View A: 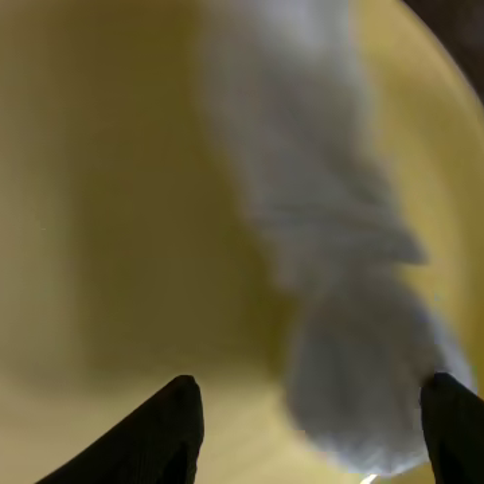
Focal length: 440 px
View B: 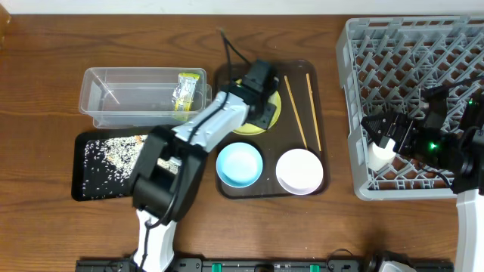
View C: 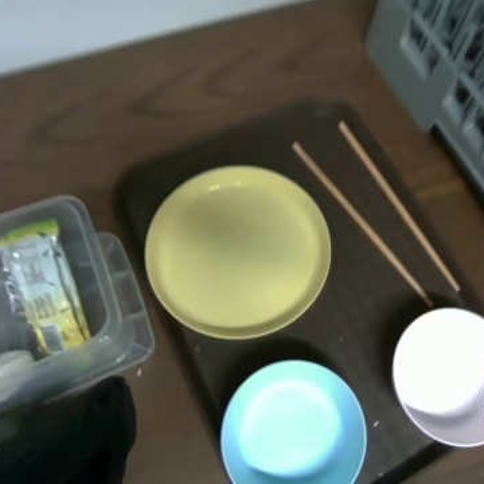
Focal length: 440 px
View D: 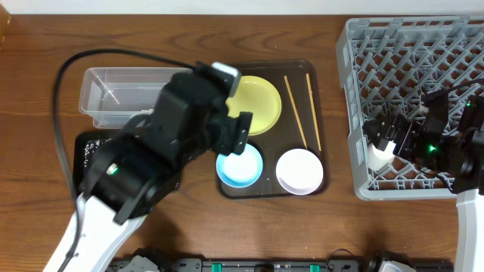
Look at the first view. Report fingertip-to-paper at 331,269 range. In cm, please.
3.3 centimeters.
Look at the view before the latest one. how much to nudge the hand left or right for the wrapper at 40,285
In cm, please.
21.9 centimeters left.
